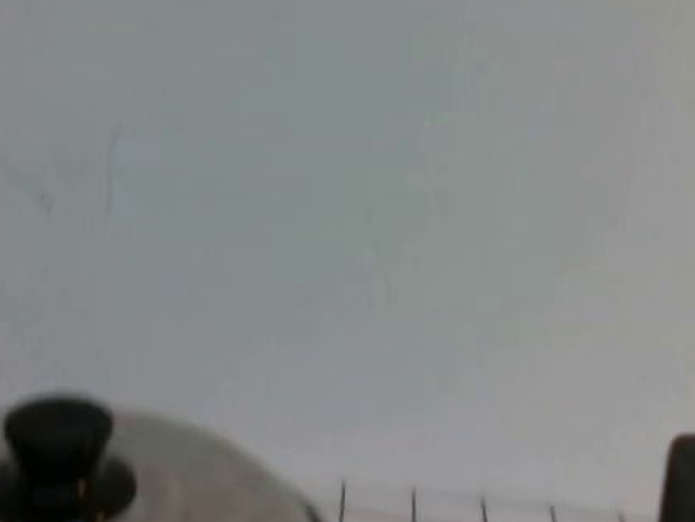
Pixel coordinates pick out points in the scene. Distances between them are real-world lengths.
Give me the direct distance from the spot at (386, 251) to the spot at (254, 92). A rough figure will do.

approx. 12 cm

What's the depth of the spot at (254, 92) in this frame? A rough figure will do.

approx. 57 cm

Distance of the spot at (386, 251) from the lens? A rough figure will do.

approx. 60 cm

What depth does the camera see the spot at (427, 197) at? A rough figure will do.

approx. 59 cm

